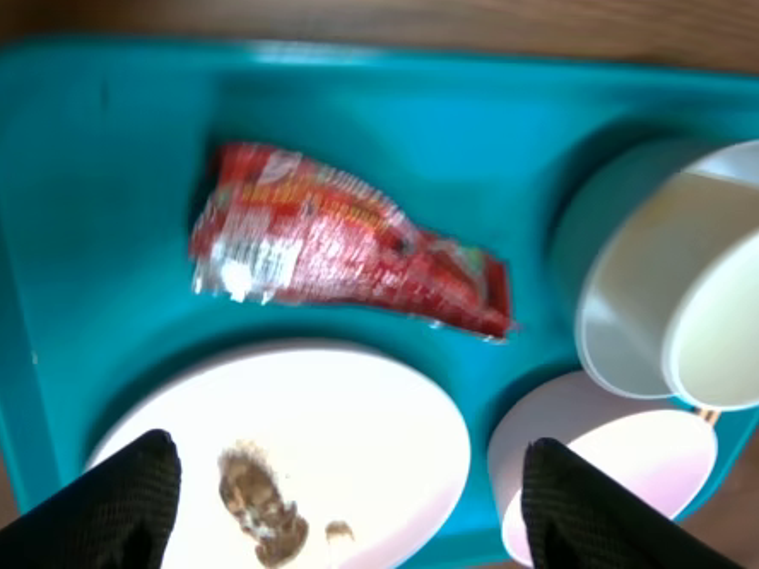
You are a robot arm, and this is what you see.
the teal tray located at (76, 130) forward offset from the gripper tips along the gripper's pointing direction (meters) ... 0.118
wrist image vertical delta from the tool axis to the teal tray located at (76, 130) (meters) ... up 0.030
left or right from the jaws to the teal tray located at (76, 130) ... left
